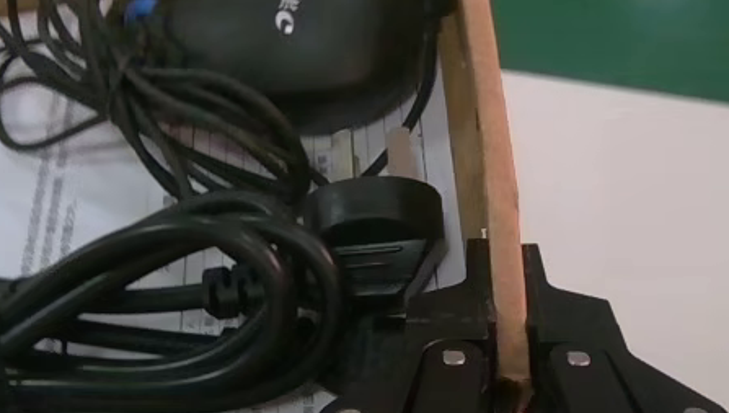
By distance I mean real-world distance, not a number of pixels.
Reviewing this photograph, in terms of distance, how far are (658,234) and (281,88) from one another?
0.712ft

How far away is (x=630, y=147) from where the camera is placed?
0.365m

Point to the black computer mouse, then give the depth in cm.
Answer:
[278,15], 20.5 cm

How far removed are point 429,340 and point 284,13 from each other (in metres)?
0.118

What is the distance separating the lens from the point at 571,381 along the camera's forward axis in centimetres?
10.2

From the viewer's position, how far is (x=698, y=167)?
34.2 cm

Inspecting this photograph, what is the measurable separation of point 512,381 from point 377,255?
59 mm

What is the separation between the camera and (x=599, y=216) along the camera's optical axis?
0.355 metres

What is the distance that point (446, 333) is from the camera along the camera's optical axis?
120 millimetres

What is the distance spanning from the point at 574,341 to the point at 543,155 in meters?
0.286

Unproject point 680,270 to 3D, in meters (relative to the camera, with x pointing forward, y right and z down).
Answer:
(0.322, 0.151, 0.030)

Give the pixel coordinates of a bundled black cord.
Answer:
[49,325]

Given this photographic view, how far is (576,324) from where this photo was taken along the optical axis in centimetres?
11.9

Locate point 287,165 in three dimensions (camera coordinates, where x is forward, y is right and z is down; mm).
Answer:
(198, -20, -11)

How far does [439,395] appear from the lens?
0.333ft

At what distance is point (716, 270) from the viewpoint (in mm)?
313
